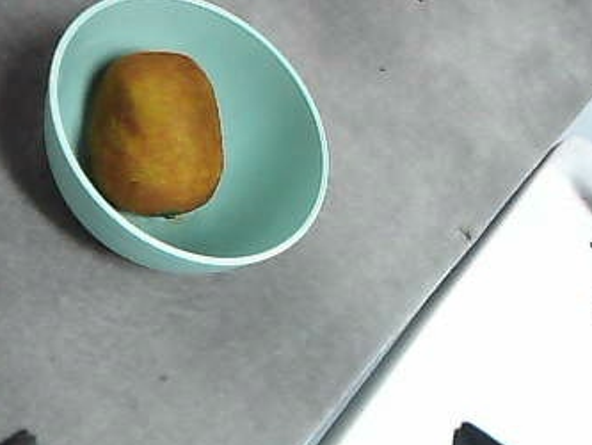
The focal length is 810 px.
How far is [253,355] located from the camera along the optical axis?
0.353 metres

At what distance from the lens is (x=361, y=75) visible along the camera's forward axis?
1.526ft

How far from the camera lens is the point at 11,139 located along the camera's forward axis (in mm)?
333

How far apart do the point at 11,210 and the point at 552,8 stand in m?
0.438

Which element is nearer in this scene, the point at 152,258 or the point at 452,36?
the point at 152,258

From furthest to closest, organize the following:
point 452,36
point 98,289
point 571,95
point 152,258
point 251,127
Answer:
1. point 571,95
2. point 452,36
3. point 251,127
4. point 98,289
5. point 152,258

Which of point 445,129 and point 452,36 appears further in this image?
point 452,36

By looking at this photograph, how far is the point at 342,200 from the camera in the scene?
41.9 centimetres

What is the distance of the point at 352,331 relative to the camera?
38.8cm

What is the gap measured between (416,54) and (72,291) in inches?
10.82

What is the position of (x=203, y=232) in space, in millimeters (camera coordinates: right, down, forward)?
(-41, 4, 354)

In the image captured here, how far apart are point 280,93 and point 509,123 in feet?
0.689

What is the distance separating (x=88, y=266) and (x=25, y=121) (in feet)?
0.225

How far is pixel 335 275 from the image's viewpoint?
39.7cm

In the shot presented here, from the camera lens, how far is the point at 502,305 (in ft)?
1.469

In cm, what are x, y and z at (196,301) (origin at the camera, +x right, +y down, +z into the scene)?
(-4.3, 3.5, 34.9)

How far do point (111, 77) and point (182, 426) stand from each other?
14.5 cm

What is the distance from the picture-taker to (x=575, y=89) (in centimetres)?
57.6

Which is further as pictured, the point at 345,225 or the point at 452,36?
the point at 452,36

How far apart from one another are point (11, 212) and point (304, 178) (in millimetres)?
122

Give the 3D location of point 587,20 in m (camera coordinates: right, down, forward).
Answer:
(0.216, -0.150, 0.624)

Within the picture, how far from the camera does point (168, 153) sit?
32.3 cm

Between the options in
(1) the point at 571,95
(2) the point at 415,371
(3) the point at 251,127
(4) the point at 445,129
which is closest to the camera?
(3) the point at 251,127
